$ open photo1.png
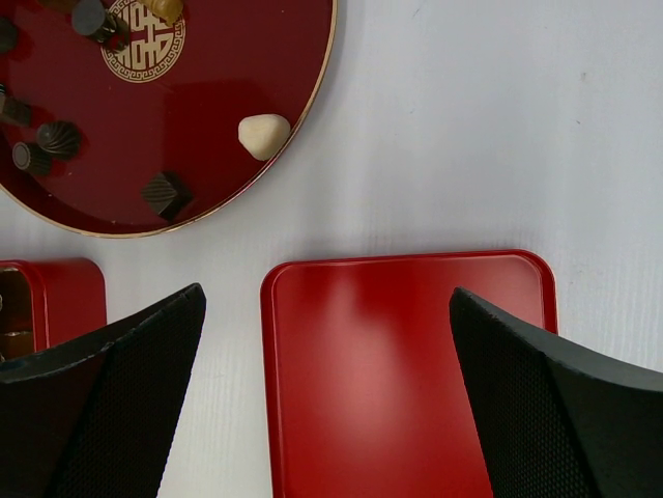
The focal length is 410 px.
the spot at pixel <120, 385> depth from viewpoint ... 0.09 m.
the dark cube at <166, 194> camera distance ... 0.28 m.
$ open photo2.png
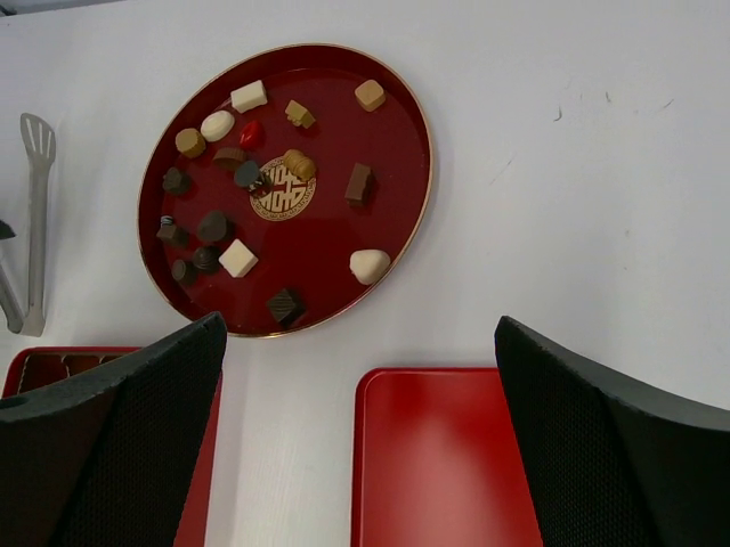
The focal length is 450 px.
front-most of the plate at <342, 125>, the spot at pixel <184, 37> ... The plate at <342, 125>.
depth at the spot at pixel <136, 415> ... 0.09 m.
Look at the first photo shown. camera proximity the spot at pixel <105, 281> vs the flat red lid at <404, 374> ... The flat red lid at <404, 374>.
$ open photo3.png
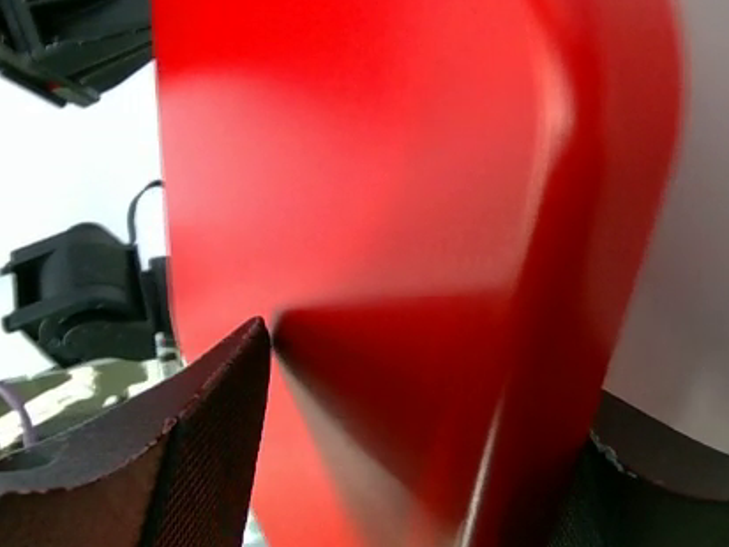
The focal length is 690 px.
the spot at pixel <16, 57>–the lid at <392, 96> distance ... 0.26 m.
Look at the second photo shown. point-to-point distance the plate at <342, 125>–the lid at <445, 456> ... 0.31 m.
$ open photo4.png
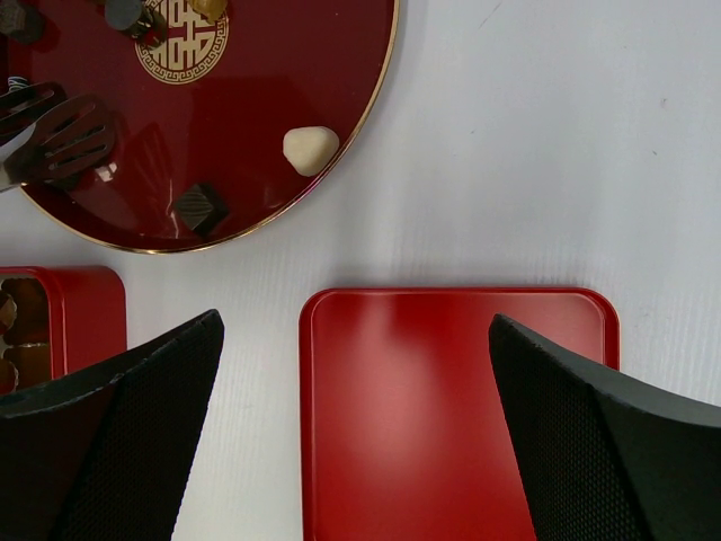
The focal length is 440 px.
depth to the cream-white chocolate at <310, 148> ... 0.26 m.
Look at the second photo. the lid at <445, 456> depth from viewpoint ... 0.33 m.
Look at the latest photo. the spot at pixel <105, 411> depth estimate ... 0.08 m.
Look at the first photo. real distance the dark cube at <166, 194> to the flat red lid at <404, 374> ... 0.20 m.
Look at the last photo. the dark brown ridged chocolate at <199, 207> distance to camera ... 0.28 m.
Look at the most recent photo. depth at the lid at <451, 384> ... 0.27 m.
